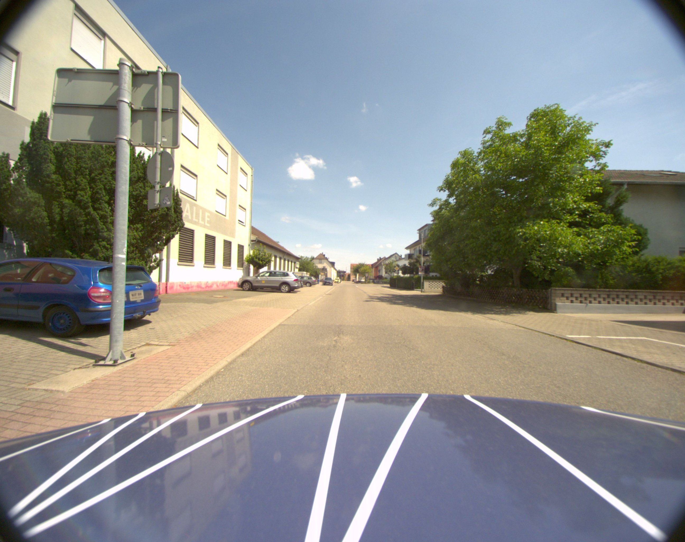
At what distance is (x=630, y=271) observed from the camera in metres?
9.91

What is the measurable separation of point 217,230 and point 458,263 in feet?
53.0

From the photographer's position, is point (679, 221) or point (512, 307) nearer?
point (512, 307)

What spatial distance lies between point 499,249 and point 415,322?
265 inches

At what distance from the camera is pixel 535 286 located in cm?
1316

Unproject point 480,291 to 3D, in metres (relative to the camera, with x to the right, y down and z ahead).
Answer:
(8.63, 1.13, 15.18)

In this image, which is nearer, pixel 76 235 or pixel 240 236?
pixel 76 235

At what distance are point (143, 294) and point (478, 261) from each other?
13.4 metres

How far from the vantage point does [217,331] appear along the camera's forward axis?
20.0 feet

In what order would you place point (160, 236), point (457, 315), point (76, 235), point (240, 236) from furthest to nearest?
point (240, 236) > point (457, 315) > point (160, 236) > point (76, 235)

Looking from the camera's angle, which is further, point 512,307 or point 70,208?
point 512,307

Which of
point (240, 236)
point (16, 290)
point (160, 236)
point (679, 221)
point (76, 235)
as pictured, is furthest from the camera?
point (240, 236)

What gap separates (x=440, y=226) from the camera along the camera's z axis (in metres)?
14.4

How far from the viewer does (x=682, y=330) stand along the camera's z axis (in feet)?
23.0

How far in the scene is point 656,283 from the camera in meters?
9.91

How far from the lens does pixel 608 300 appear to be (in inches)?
385

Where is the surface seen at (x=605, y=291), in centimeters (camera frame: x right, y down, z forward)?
(1091, 74, 1005)

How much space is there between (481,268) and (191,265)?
16.6 meters

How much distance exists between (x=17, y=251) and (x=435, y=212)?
2117 cm

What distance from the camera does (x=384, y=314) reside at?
9202mm

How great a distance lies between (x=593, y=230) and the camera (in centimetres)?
1123

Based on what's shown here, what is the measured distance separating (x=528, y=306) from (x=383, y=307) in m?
6.90

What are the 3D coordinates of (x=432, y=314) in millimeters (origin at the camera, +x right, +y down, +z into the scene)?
(3657, 1674, 9903)
